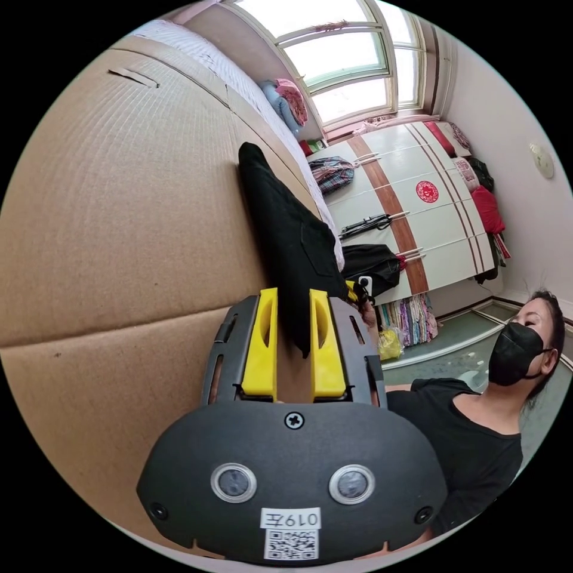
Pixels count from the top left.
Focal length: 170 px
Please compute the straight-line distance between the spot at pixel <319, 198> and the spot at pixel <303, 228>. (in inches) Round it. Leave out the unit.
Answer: 57
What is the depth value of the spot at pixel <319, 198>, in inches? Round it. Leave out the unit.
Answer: 62
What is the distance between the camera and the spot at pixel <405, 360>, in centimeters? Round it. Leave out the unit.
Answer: 209
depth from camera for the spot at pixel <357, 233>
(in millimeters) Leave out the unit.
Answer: 2536
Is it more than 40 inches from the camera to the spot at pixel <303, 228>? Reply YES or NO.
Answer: NO.
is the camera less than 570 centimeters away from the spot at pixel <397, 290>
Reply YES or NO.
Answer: YES.
